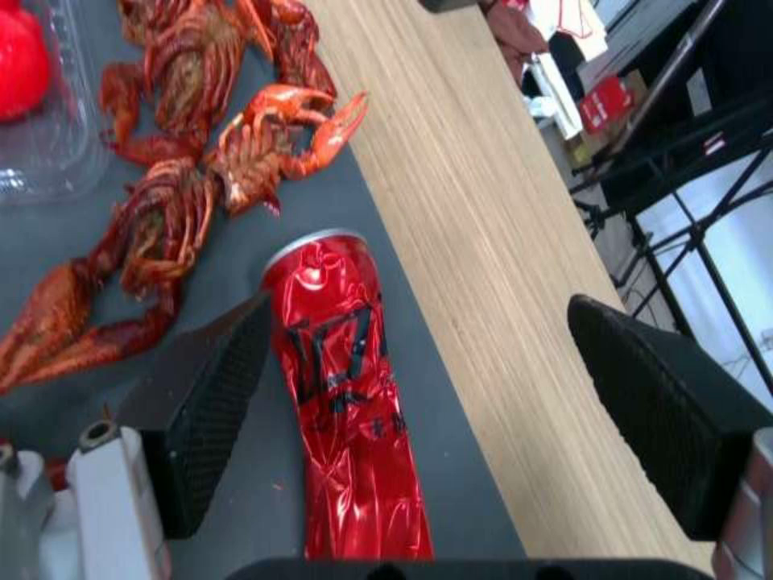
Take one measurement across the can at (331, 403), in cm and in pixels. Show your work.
Real size ≈ 4.5 cm
Opposite edges: (294, 409), (397, 393)
Apparent size = √((397 - 294)² + (409 - 393)²) = 104 px
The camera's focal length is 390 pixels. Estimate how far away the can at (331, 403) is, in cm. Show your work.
Distance from the camera = focal length × real size / apparent size = 390 × 4.5 / 104 = 16.9 cm
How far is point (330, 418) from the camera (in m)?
0.16
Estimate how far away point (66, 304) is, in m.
0.15
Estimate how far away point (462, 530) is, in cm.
22.8
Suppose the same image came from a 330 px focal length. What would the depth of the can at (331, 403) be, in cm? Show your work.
Distance from the camera = focal length × real size / apparent size = 330 × 4.5 / 104 = 14.3 cm
